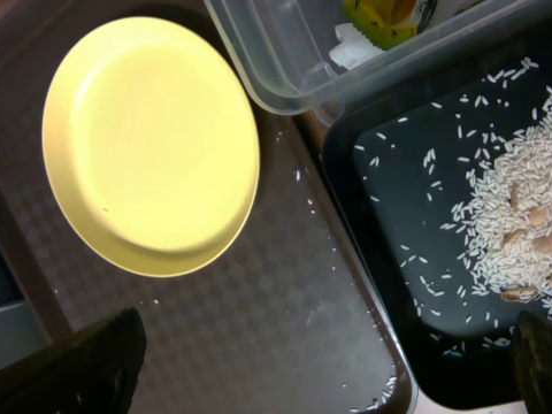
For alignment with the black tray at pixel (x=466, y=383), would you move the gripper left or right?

Right.

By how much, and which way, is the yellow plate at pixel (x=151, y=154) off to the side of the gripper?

Left 0.134 m.

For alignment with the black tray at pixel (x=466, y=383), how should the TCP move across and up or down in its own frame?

Right 0.095 m, then down 0.139 m.

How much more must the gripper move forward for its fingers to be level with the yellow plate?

0.205 m.

